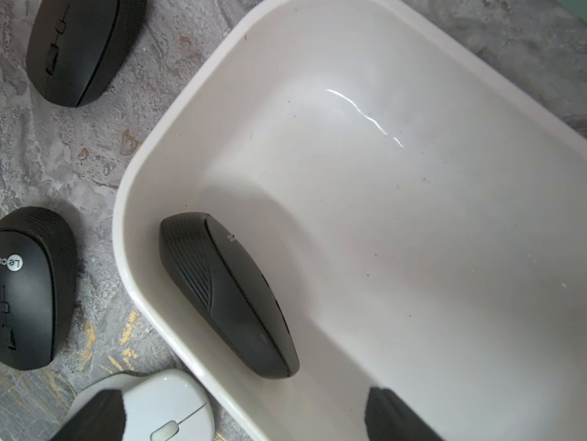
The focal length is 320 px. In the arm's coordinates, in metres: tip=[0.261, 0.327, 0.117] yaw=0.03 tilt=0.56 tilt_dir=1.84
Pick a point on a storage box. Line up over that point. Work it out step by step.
Storage box: at (123, 237)
Where the gripper would land: (266, 353)
Offset right in the image ≈ -0.065 m
Offset up in the image ≈ 0.048 m
Image right, in the arm's axes = (cos(yaw), sin(yaw)) = (cos(0.03), sin(0.03)) = (1.000, 0.030)
Image up, in the arm's axes = (-sin(yaw), cos(yaw)) = (-0.030, 1.000)
Move = offset right × image right + offset up × image up = -0.065 × (1.000, 0.030) + 0.048 × (-0.030, 1.000) = (-0.066, 0.046) m
Goal = tip + move = (0.261, 0.327) + (-0.066, 0.046) = (0.195, 0.373) m
Distance to move = √((-0.066)² + 0.046²) = 0.080 m
Lined up before the move (within 0.02 m)? 0.080 ≥ 0.02, so no
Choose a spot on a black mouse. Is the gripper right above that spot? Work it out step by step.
Black mouse: at (229, 297)
Where the gripper would land: (266, 353)
Offset right in the image ≈ -0.016 m
Offset up in the image ≈ 0.023 m
Image right, in the arm's axes = (cos(yaw), sin(yaw)) = (cos(0.03), sin(0.03)) = (1.000, 0.030)
Image up, in the arm's axes = (-sin(yaw), cos(yaw)) = (-0.030, 1.000)
Move = offset right × image right + offset up × image up = -0.016 × (1.000, 0.030) + 0.023 × (-0.030, 1.000) = (-0.017, 0.023) m
Goal = tip + move = (0.261, 0.327) + (-0.017, 0.023) = (0.244, 0.350) m
Distance to move = √((-0.017)² + 0.023²) = 0.029 m
Lined up (within 0.02 m)? 0.029 ≥ 0.02, so no
